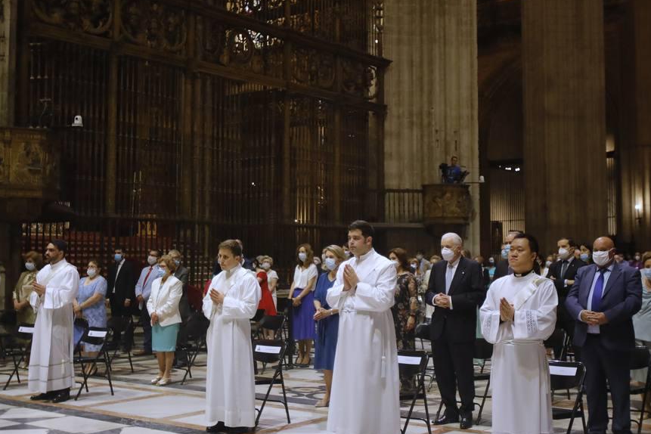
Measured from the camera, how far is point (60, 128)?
46.4ft

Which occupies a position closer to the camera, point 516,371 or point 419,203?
point 516,371

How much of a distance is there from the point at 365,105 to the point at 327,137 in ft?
5.22

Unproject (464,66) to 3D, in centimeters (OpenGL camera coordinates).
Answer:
(362, 390, -2161)

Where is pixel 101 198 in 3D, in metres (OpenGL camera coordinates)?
(-3.91, 0.33, -14.75)

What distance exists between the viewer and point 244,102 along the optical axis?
1801cm

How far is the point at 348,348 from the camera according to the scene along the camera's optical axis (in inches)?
273

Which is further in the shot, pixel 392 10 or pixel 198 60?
pixel 392 10

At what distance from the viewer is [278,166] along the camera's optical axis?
1852cm

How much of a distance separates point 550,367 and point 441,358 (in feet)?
5.55

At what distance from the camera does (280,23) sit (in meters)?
18.8

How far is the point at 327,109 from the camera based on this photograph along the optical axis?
1990 centimetres

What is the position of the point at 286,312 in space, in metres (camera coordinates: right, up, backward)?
(-0.56, -1.36, -11.96)

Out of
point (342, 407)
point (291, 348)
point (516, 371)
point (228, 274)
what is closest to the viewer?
point (516, 371)

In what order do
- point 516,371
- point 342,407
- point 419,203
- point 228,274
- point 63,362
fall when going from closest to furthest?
point 516,371 < point 342,407 < point 228,274 < point 63,362 < point 419,203

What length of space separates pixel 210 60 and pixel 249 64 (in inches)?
45.1

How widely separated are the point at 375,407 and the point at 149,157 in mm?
9971

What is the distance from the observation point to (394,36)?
21.5 metres

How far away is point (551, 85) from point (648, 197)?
758 cm

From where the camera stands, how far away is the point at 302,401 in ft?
32.0

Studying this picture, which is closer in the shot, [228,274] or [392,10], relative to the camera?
[228,274]

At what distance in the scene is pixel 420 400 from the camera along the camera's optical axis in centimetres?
989

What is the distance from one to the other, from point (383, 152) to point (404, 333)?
11911 millimetres
